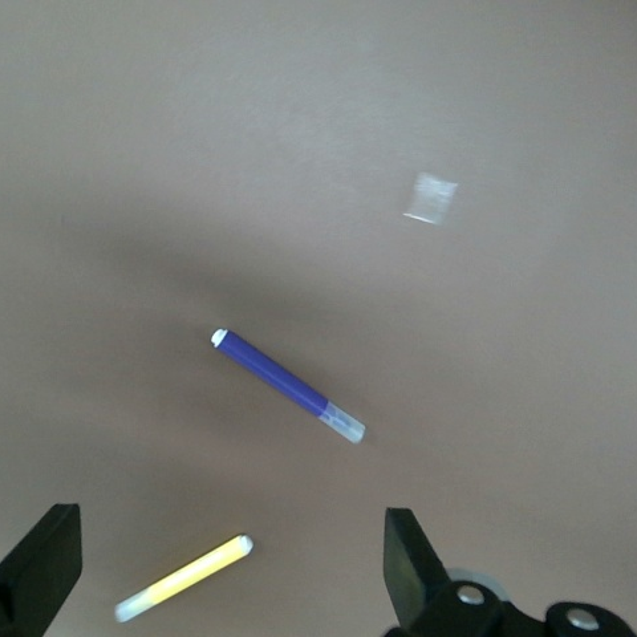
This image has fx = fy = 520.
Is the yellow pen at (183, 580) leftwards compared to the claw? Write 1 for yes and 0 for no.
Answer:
1
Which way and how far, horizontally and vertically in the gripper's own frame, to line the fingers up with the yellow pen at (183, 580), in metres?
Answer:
left: 0.058, down: 0.169
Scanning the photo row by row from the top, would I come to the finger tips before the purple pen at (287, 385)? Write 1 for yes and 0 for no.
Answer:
0
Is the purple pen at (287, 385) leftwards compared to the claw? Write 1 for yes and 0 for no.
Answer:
0
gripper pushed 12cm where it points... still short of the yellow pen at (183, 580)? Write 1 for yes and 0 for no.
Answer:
1
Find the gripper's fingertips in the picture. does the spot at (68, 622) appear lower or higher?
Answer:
lower
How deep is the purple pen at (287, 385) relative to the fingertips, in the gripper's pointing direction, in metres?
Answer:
0.213
